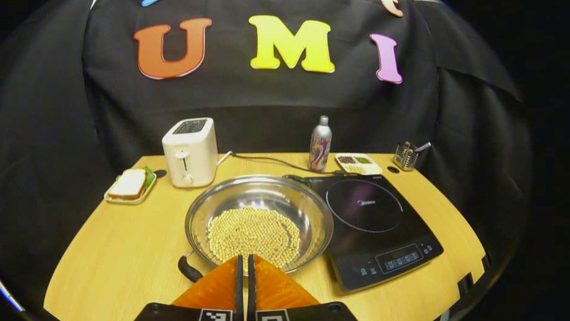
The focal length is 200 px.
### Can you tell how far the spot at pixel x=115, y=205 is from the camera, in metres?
That's 0.348 m.

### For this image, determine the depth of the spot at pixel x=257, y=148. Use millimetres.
It's roughly 784 mm from the lens.

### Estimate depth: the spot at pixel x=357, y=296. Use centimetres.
Around 22.8 cm.

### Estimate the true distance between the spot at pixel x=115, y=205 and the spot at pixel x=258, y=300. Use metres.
About 0.503 m apart.

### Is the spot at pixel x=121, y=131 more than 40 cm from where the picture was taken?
Yes.

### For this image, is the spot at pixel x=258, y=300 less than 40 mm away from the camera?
No.

